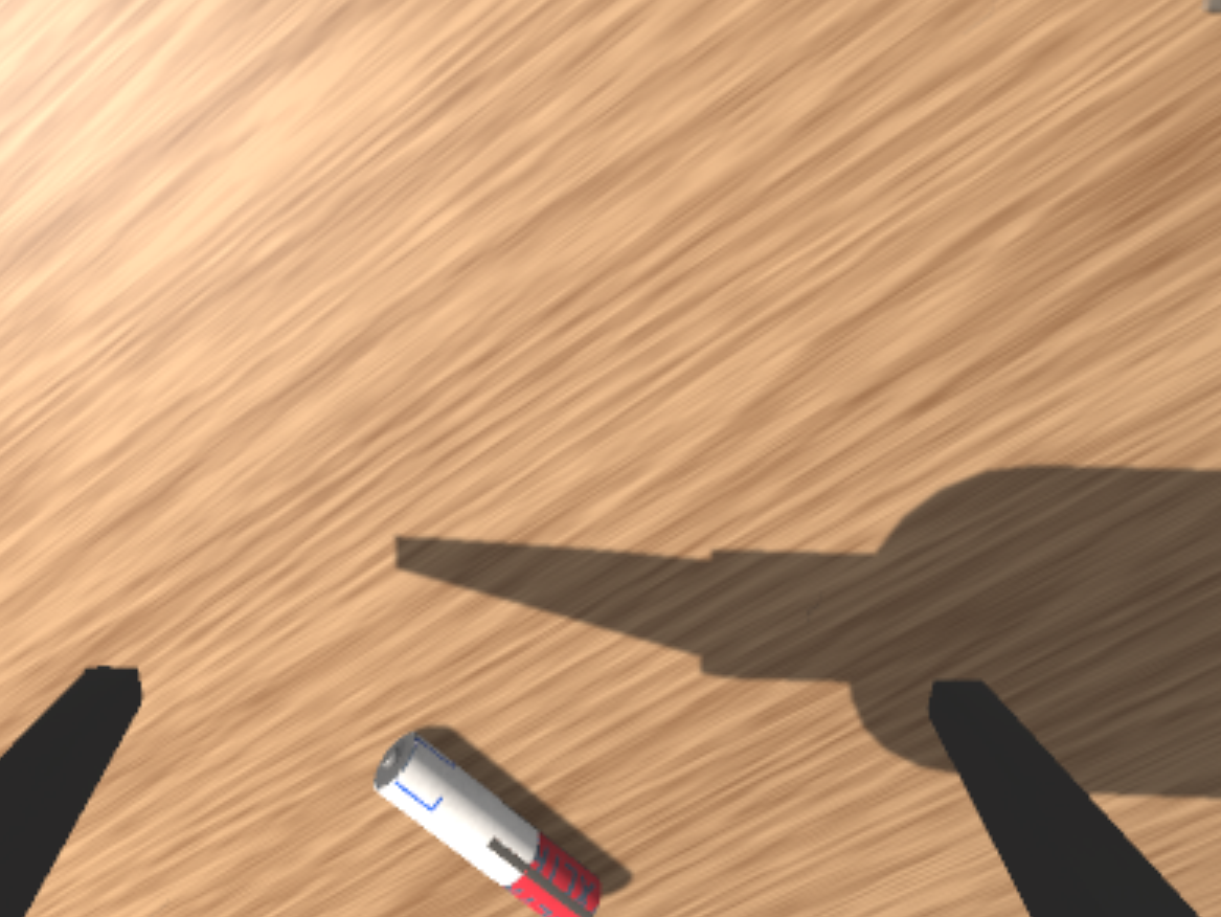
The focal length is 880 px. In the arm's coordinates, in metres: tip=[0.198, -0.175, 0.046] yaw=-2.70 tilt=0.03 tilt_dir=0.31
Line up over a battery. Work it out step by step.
Battery: pixel (488, 833)
Going straight down, the gripper lands at: (545, 532)
Offset right in the picture: about -0.008 m
Offset up in the picture: about -0.050 m
Picture right, in the arm's axes = (cos(yaw), sin(yaw)) = (cos(-2.70), sin(-2.70)) = (-0.904, -0.427)
Picture up, in the arm's axes = (-sin(yaw), cos(yaw)) = (0.427, -0.904)
Move = offset right * picture right + offset up * picture up = -0.008 * (-0.904, -0.427) + (-0.050) * (0.427, -0.904) = (-0.014, 0.049) m
Goal = tip + move = (0.198, -0.175) + (-0.014, 0.049) = (0.184, -0.126) m
Distance to move = sqrt((-0.014)^2 + 0.049^2) = 0.051 m
Lined up to begin with (within 0.02 m)? 0.051 >= 0.02, so no
